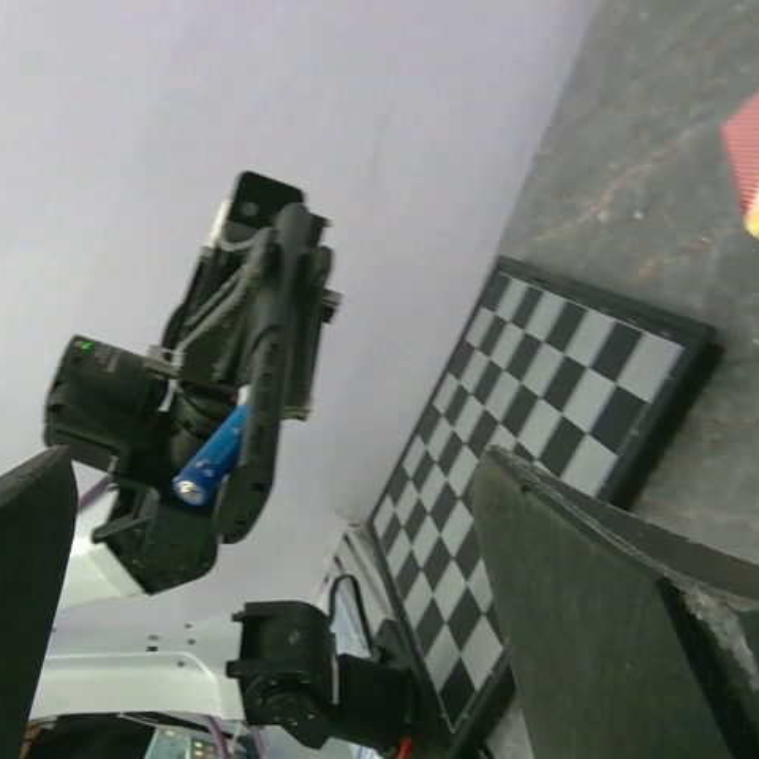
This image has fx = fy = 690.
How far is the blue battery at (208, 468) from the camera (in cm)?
19.6
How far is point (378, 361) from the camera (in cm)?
81.5
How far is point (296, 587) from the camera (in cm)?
85.1
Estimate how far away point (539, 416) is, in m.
0.486
